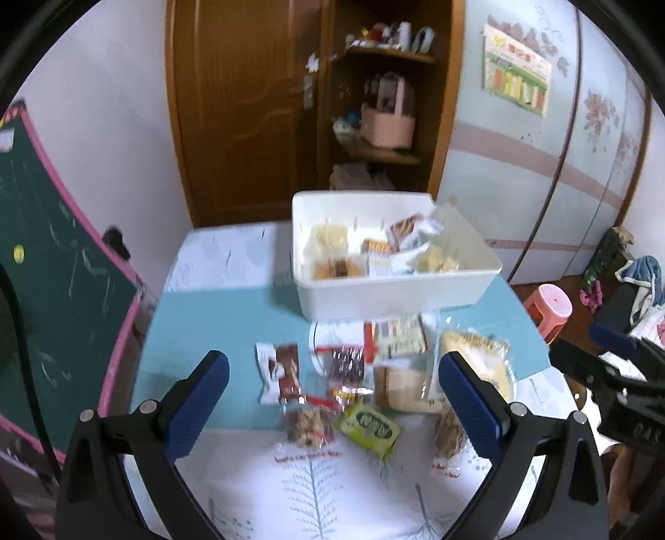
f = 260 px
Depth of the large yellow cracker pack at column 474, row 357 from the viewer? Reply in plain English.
28.0 centimeters or so.

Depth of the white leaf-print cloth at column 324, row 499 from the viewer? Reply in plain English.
19.1 centimeters or so.

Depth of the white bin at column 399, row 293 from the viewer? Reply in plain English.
32.7 centimeters or so.

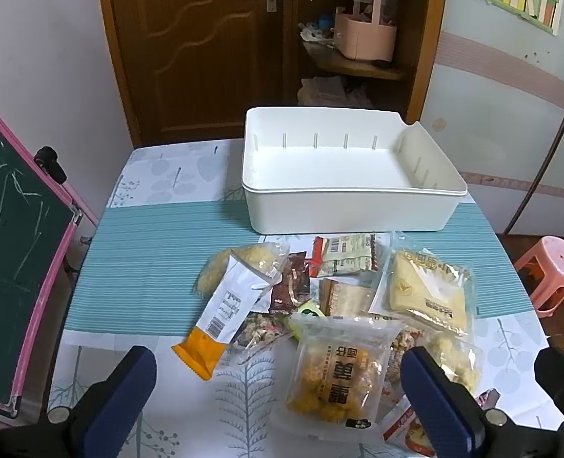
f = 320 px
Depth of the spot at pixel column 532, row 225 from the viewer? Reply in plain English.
133.7 centimeters or so.

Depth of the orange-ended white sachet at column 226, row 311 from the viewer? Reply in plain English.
29.4 centimeters or so.

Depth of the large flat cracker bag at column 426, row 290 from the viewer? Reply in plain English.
33.4 centimeters or so.

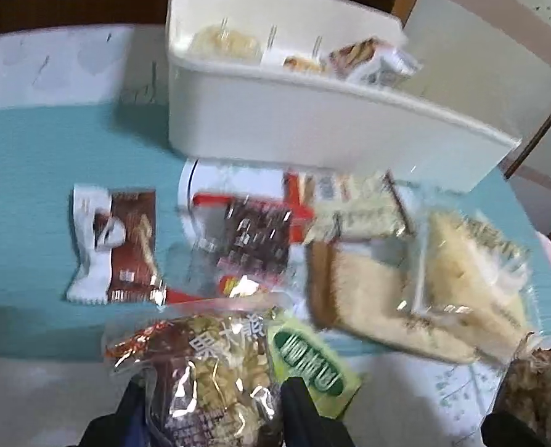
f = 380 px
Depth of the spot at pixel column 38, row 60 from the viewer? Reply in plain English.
32.6 centimeters or so.

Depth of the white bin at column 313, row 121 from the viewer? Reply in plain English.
25.5 centimeters or so.

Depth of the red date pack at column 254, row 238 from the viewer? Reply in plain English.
21.7 centimeters or so.

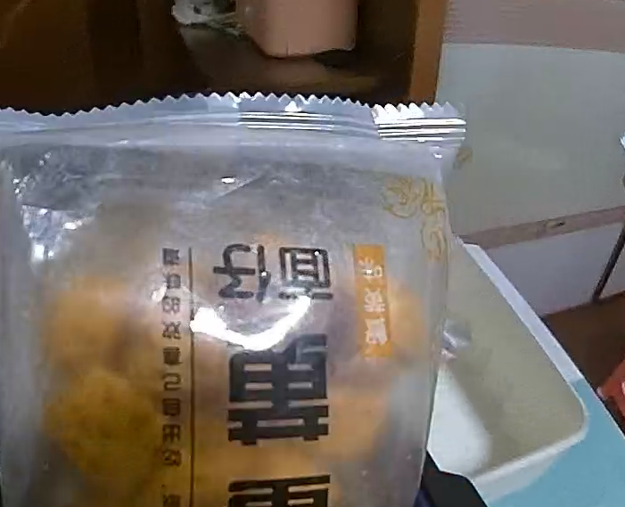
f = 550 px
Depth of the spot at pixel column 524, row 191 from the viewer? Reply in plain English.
111.4 centimeters or so.

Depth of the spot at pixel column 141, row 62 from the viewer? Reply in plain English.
128.8 centimeters or so.

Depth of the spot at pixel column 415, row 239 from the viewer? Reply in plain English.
8.9 centimeters or so.

